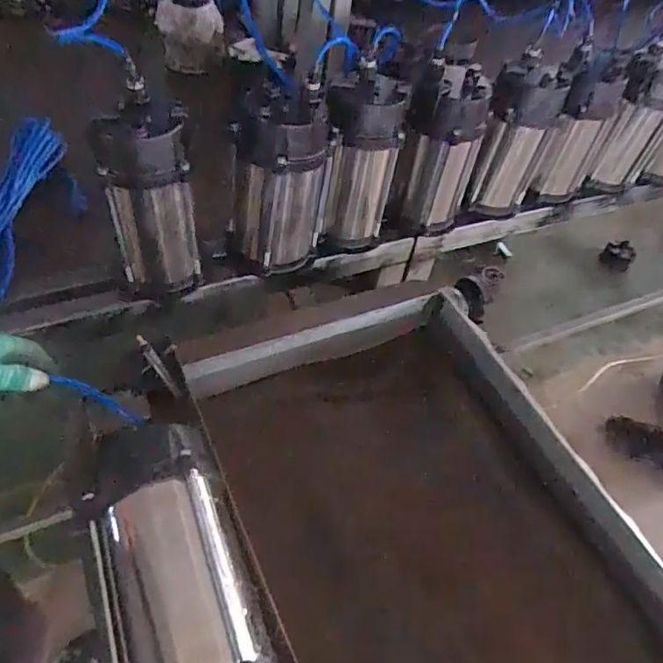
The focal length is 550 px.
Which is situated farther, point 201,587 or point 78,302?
point 78,302

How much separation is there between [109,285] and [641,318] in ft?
5.99

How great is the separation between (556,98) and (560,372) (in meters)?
1.16

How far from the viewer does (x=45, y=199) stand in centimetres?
89.3

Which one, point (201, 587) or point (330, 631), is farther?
point (330, 631)

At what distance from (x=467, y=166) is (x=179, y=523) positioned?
0.68 meters

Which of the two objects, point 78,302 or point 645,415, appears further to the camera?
point 645,415

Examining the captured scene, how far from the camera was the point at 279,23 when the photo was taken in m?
1.15

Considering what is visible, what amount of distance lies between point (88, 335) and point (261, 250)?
0.27m

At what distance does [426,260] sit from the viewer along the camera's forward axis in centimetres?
99.5

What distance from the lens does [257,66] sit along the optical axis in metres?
1.10

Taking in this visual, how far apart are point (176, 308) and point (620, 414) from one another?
1.44 m

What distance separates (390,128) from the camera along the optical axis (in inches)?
29.44

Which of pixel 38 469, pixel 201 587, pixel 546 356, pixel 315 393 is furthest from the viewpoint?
pixel 546 356

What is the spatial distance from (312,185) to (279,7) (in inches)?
22.59

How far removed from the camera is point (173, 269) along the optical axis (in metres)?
0.77

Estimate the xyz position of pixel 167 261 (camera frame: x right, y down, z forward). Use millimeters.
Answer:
(-227, -98, 754)

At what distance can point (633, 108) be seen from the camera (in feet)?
3.08

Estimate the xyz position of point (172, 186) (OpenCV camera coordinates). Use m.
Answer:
(-0.194, -0.177, 0.658)

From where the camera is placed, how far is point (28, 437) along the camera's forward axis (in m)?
1.12

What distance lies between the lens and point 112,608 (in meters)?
0.47

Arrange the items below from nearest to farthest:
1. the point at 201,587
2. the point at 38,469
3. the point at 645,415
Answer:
1. the point at 201,587
2. the point at 38,469
3. the point at 645,415

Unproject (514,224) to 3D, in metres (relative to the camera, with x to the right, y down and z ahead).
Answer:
(0.343, -0.201, 1.026)
